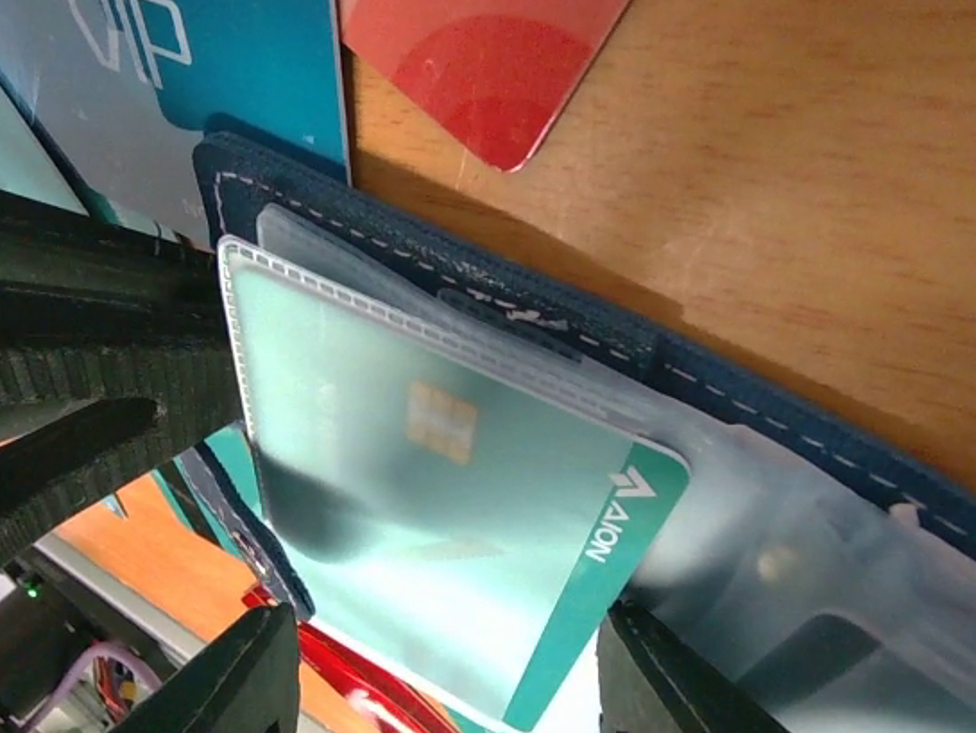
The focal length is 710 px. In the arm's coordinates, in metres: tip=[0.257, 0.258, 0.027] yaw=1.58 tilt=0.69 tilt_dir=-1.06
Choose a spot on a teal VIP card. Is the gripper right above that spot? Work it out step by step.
Teal VIP card: at (466, 522)
Where the gripper would land: (481, 596)
Offset right in the image ≈ -0.003 m
Offset up in the image ≈ 0.016 m
Image right, in the arm's axes = (cos(yaw), sin(yaw)) = (cos(1.58), sin(1.58)) = (-0.009, 1.000)
Image up, in the arm's axes = (-sin(yaw), cos(yaw)) = (-1.000, -0.009)
Move = offset right × image right + offset up × image up = -0.003 × (-0.009, 1.000) + 0.016 × (-1.000, -0.009) = (-0.016, -0.003) m
New position = tip + move = (0.257, 0.258) + (-0.016, -0.003) = (0.241, 0.255) m
Length of the move = √((-0.016)² + (-0.003)²) = 0.016 m
Lined up (within 0.02 m)? 0.016 < 0.02, so yes
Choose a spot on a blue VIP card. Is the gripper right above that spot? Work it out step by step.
Blue VIP card: at (128, 63)
Where the gripper would land: (481, 596)
Offset right in the image ≈ -0.056 m
Offset up in the image ≈ 0.061 m
Image right, in the arm's axes = (cos(yaw), sin(yaw)) = (cos(1.58), sin(1.58)) = (-0.009, 1.000)
Image up, in the arm's axes = (-sin(yaw), cos(yaw)) = (-1.000, -0.009)
Move = offset right × image right + offset up × image up = -0.056 × (-0.009, 1.000) + 0.061 × (-1.000, -0.009) = (-0.060, -0.057) m
New position = tip + move = (0.257, 0.258) + (-0.060, -0.057) = (0.197, 0.201) m
Length of the move = √((-0.060)² + (-0.057)²) = 0.083 m
Lined up (within 0.02 m)? 0.083 ≥ 0.02, so no
